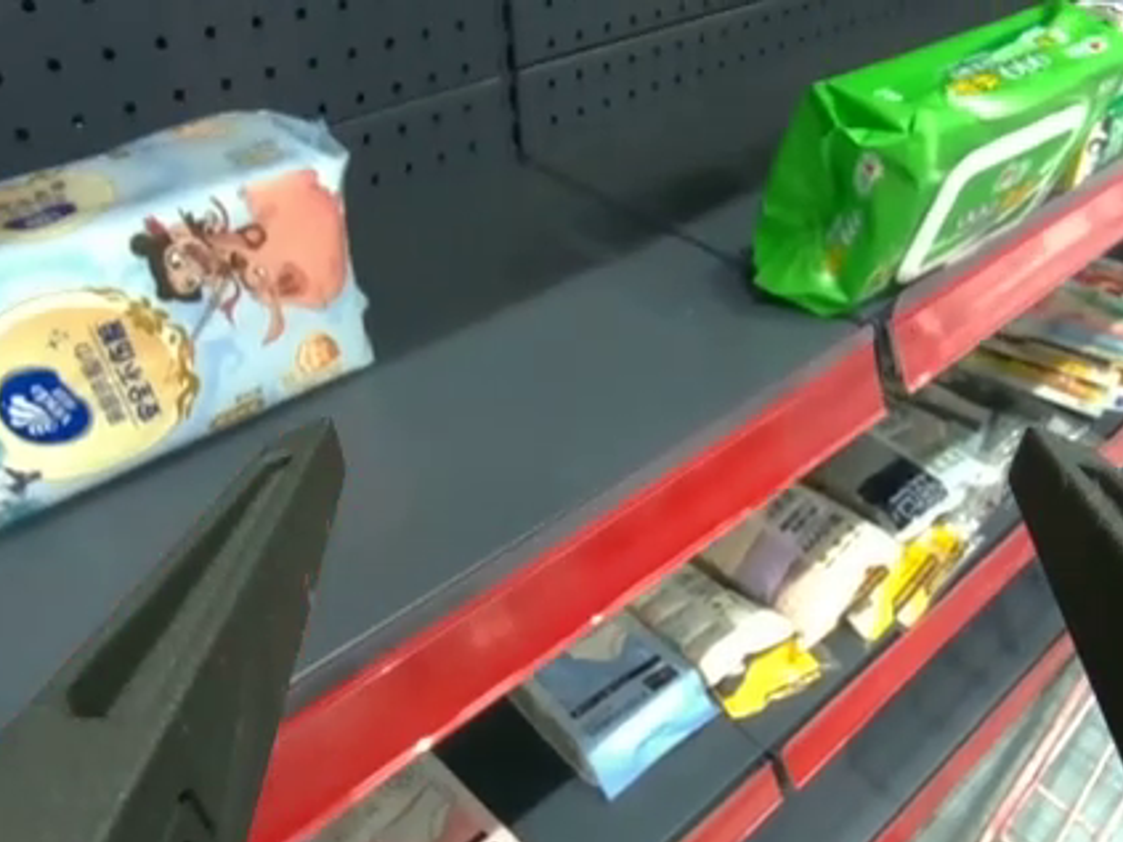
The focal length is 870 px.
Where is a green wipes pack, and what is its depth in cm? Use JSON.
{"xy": [954, 147], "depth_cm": 38.0}
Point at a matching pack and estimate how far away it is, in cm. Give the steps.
Pixel: (62, 336)
Endpoints: (25, 176), (105, 479)
Size in pixels = sqrt((105 - 25)^2 + (479 - 176)^2) = 313 px
True size ≈ 12.2 cm
Depth = focal length * true size / size in pixels = 870 * 12.2 / 313 = 33.9 cm
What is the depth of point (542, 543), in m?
0.338
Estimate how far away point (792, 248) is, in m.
0.441
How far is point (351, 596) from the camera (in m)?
0.315
